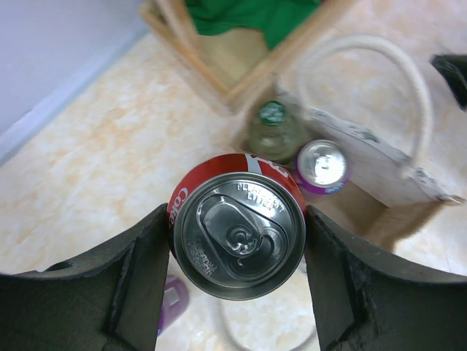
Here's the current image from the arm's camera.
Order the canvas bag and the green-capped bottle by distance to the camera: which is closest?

The green-capped bottle, by the look of it.

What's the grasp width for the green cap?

About 25 mm, judging by the image.

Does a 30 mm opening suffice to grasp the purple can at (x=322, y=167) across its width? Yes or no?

No.

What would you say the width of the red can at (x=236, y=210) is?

The red can at (x=236, y=210): about 57 mm.

